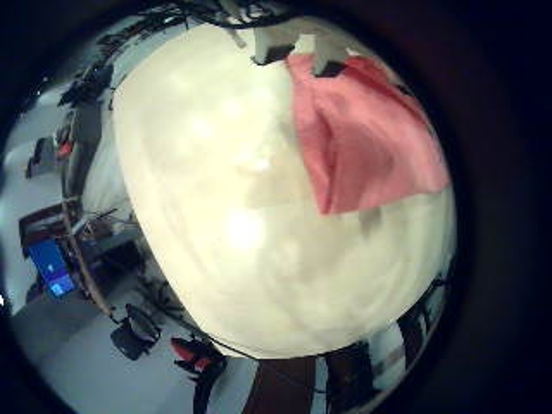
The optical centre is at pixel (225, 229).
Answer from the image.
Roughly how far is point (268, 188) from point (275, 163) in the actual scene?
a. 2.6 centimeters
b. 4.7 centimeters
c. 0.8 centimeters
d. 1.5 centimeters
a
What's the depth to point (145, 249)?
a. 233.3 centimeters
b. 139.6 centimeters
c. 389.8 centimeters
b
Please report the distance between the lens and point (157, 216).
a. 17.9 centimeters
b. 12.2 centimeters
a
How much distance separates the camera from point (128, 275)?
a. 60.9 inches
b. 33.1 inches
a
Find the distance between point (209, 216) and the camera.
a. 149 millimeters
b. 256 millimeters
a
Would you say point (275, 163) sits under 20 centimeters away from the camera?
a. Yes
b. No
a
